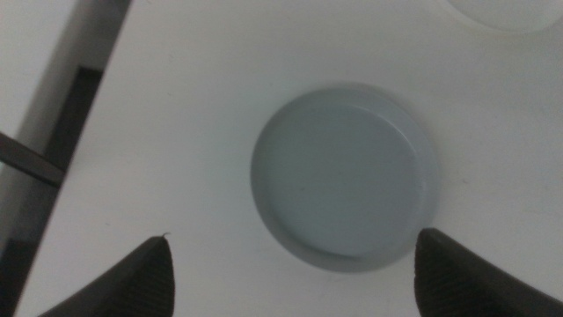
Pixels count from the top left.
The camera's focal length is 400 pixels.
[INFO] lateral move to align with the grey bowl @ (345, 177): right: 6 centimeters
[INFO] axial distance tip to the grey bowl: 26 centimeters
